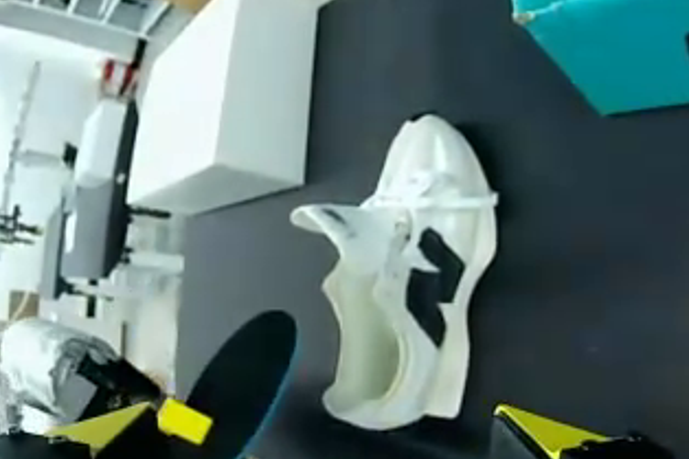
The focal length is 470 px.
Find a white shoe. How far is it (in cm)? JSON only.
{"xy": [415, 247], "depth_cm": 37.4}
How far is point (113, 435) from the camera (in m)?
0.08
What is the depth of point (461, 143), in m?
0.40
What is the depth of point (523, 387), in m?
0.35
